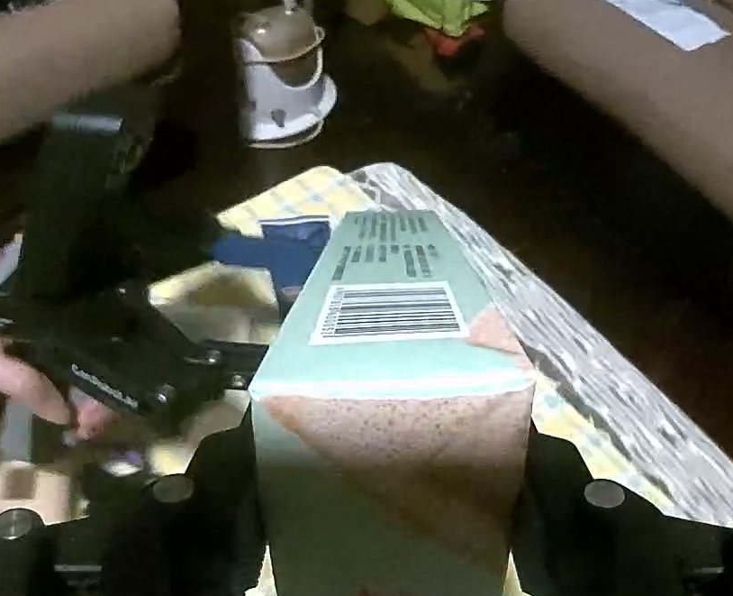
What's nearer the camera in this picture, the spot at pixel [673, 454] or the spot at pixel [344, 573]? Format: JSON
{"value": "spot at pixel [344, 573]"}
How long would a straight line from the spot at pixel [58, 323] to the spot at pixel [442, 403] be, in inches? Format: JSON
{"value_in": 6.2}
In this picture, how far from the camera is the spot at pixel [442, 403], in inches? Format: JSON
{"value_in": 3.3}
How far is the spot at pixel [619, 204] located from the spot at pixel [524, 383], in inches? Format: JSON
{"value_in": 35.7}
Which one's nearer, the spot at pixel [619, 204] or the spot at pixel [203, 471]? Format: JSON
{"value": "spot at pixel [203, 471]"}
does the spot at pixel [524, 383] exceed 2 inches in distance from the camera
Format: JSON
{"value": true}
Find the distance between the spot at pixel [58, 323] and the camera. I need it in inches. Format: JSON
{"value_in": 7.1}
